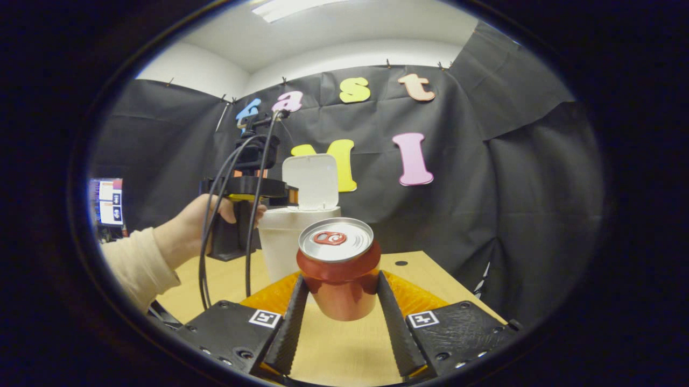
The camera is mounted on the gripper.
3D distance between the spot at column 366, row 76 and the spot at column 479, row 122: 0.766m
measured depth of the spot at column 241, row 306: 0.064m
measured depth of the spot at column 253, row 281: 0.471m
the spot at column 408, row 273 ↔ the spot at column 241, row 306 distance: 0.584m
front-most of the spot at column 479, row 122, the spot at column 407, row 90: the spot at column 479, row 122
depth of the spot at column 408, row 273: 0.525m
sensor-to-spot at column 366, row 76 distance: 0.845m
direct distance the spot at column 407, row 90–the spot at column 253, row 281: 1.278m
